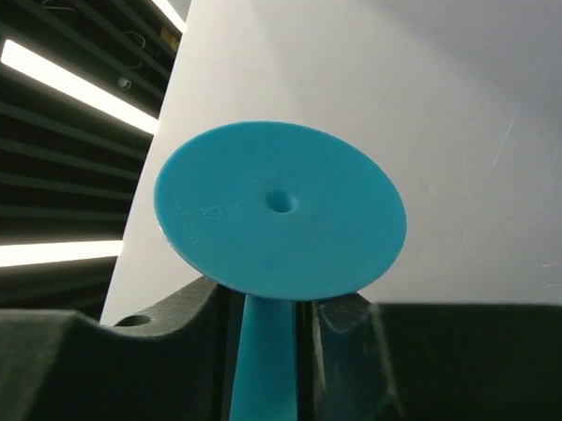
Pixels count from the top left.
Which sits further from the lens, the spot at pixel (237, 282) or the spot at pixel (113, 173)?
The spot at pixel (113, 173).
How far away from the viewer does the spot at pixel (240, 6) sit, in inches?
27.3 inches.
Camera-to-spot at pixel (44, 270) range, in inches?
83.7 inches.
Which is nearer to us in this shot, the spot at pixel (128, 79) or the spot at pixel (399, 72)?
The spot at pixel (399, 72).
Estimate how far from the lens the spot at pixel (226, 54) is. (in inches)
27.4 inches.
